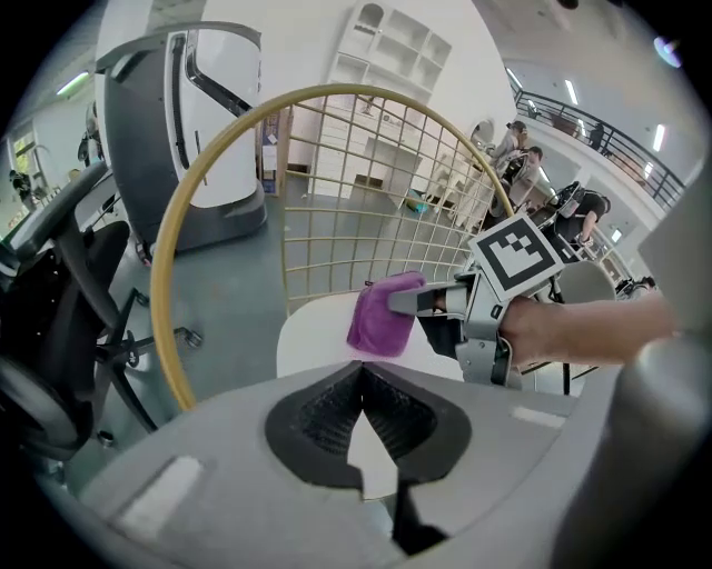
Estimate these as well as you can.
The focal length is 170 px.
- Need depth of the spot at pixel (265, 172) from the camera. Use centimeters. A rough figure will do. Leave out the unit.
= 104
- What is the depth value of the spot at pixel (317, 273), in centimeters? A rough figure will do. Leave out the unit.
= 87
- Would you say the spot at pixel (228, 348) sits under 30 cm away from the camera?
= No
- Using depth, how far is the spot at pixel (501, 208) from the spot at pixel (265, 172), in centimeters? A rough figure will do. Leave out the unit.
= 259
